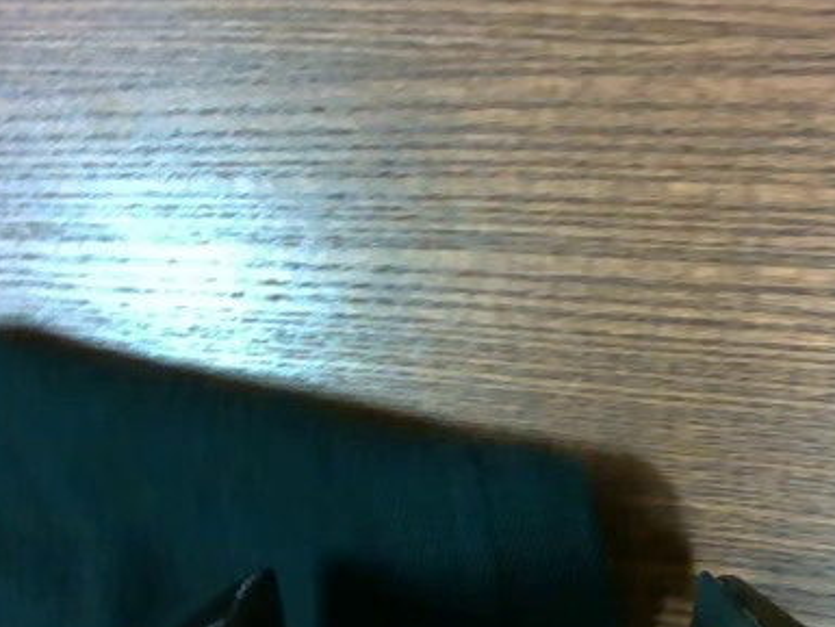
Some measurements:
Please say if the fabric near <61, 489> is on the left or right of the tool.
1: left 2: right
1
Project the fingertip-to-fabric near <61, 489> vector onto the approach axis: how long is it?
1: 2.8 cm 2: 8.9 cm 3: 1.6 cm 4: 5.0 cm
1
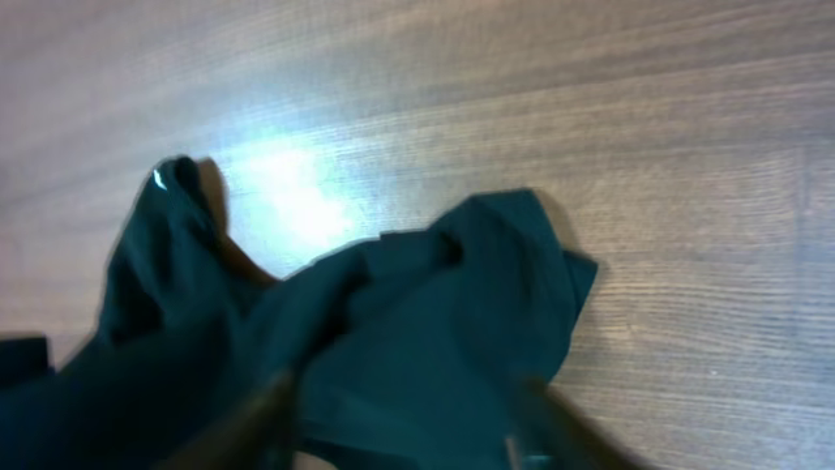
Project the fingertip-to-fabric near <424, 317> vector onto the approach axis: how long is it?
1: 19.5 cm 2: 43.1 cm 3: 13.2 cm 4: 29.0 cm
3
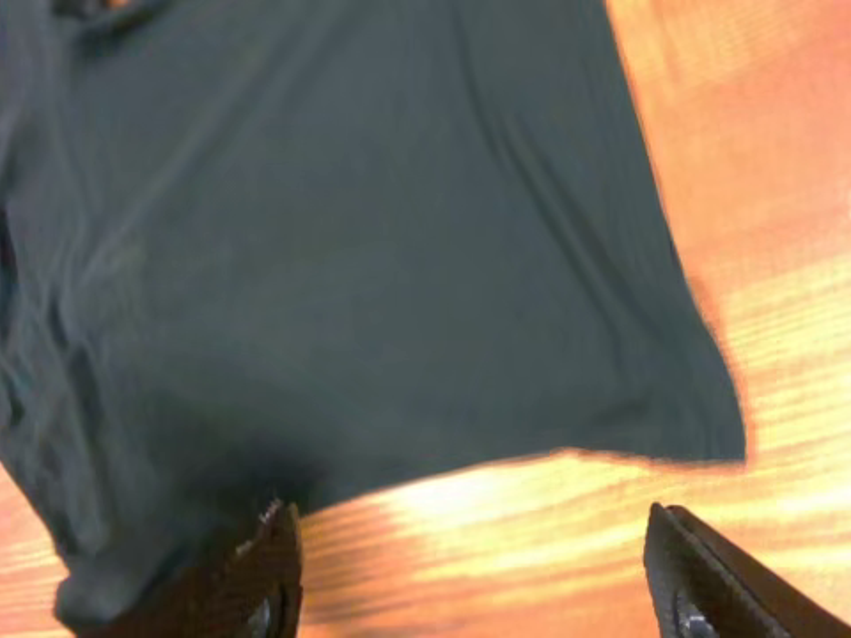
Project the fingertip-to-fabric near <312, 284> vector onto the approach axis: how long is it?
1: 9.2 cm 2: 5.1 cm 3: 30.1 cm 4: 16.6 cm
3
